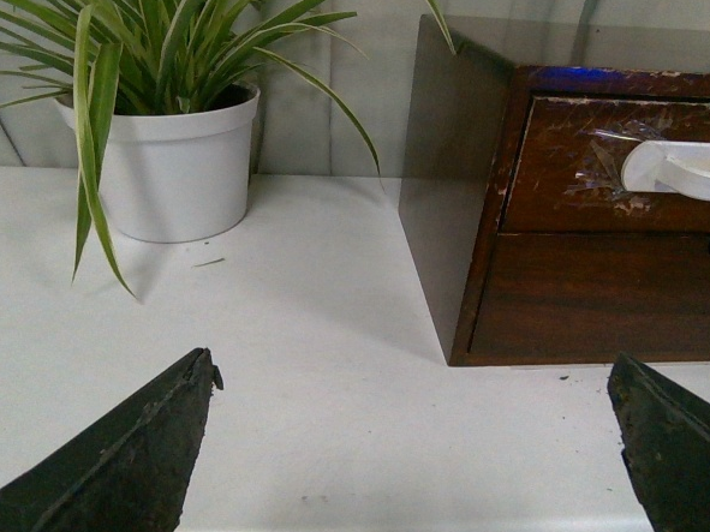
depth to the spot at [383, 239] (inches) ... 19.5
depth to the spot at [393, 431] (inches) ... 11.1
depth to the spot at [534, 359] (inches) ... 13.1
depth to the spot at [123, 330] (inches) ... 13.6
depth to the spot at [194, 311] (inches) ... 14.6
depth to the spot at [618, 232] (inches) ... 11.1
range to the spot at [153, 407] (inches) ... 3.1
